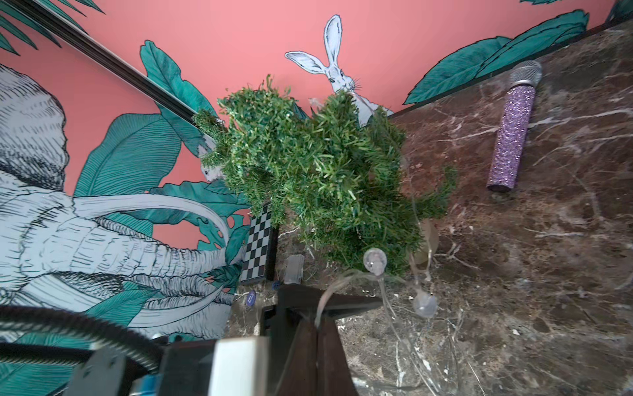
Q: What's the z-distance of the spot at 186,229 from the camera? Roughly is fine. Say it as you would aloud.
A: thirty-one inches
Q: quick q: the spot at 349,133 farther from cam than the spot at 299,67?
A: no
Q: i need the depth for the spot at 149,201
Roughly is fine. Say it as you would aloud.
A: twenty-eight inches
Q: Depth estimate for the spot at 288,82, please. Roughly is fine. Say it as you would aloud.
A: twenty-six inches
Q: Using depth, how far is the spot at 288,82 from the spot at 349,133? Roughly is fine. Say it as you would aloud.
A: twenty inches
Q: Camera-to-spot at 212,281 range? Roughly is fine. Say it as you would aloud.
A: thirty-two inches
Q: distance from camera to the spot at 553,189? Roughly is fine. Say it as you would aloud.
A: fourteen inches
